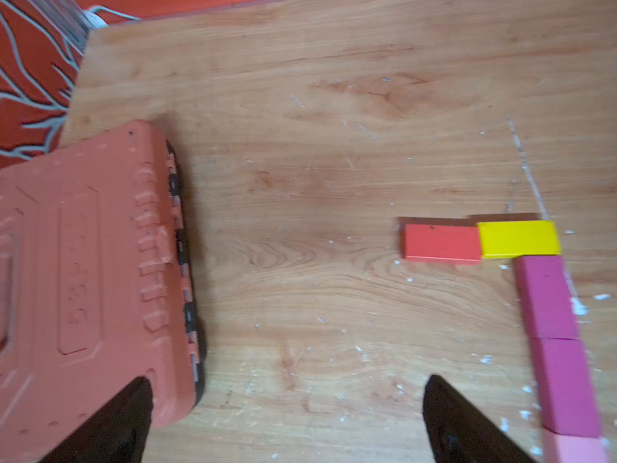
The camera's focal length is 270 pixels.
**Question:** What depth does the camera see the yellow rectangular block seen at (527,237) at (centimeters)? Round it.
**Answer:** Around 23 centimeters.

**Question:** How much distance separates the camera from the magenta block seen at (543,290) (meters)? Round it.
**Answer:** Around 0.21 meters.

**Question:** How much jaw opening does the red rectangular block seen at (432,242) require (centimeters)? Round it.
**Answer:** Around 3 centimeters.

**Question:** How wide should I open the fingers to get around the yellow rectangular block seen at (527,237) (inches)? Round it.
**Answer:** Around 1 inch.

